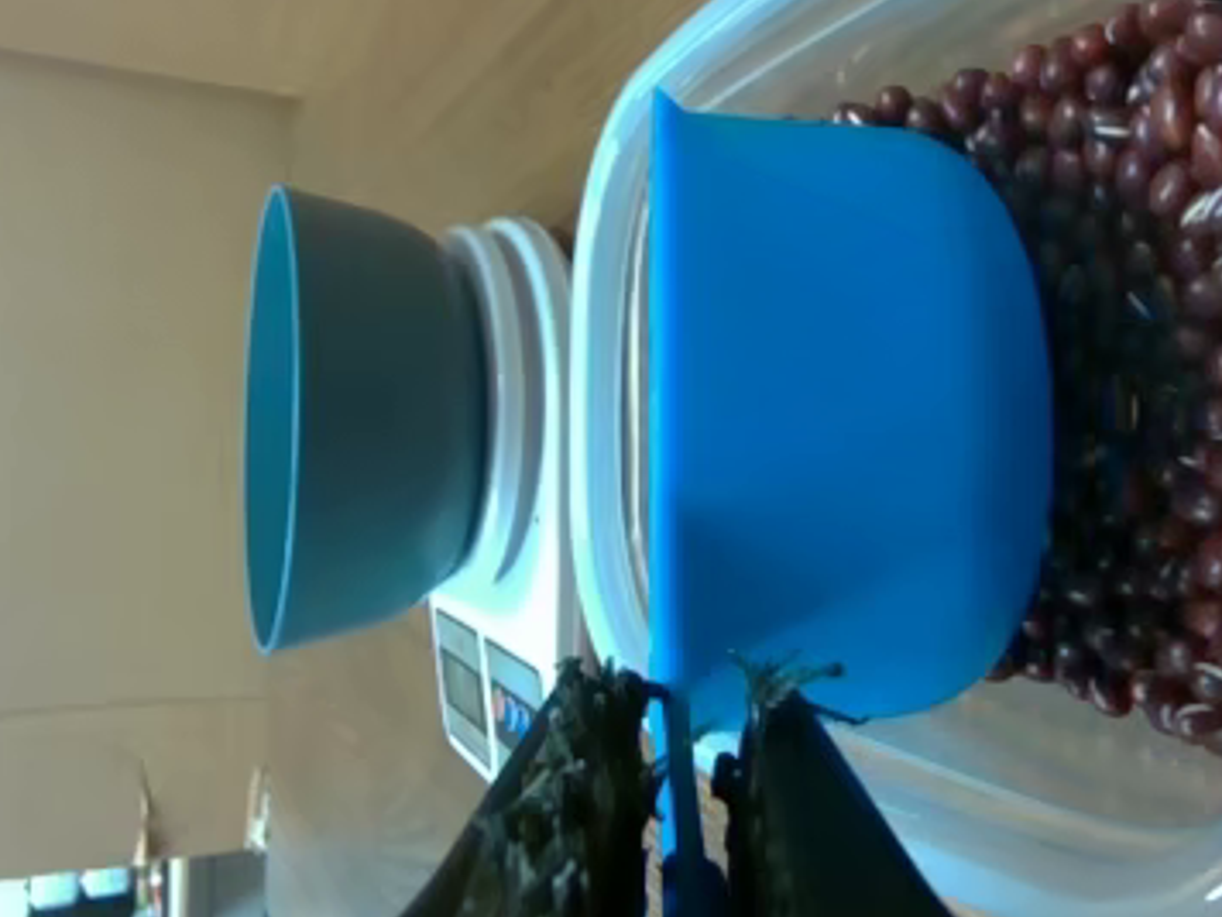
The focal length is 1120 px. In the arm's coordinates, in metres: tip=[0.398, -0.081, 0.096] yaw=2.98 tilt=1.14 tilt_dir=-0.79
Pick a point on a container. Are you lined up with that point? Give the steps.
Container: pixel (1127, 843)
Going straight down, the gripper lands at: (1209, 674)
Gap right in the image ≈ 0.010 m (as if seen from straight overhead; perspective puts the point's pixel left of the landing spot)
Gap up in the image ≈ -0.012 m
Image right, in the arm's axes = (cos(yaw), sin(yaw)) = (cos(2.98), sin(2.98)) = (-0.987, 0.161)
Image up, in the arm's axes = (-sin(yaw), cos(yaw)) = (-0.161, -0.987)
Move = gap right × image right + gap up × image up = 0.010 × (-0.987, 0.161) + (-0.012) × (-0.161, -0.987) = (-0.008, 0.013) m
New position = tip + move = (0.398, -0.081) + (-0.008, 0.013) = (0.390, -0.068) m
Length of the move = √((-0.008)² + 0.013²) = 0.015 m
Lined up (within 0.02 m)? 0.015 < 0.02, so yes
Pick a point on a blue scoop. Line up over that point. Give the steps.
Blue scoop: pixel (852, 382)
Going straight down, the gripper lands at: (1209, 674)
Gap right in the image ≈ -0.005 m
Gap up in the image ≈ 0.033 m
Image right, in the arm's axes = (cos(yaw), sin(yaw)) = (cos(2.98), sin(2.98)) = (-0.987, 0.161)
Image up, in the arm's axes = (-sin(yaw), cos(yaw)) = (-0.161, -0.987)
Move = gap right × image right + gap up × image up = -0.005 × (-0.987, 0.161) + 0.033 × (-0.161, -0.987) = (0.000, -0.033) m
New position = tip + move = (0.398, -0.081) + (0.000, -0.033) = (0.398, -0.114) m
Length of the move = √(0.000² + (-0.033)²) = 0.033 m
Lined up already (within 0.02 m)? 0.033 ≥ 0.02, so no
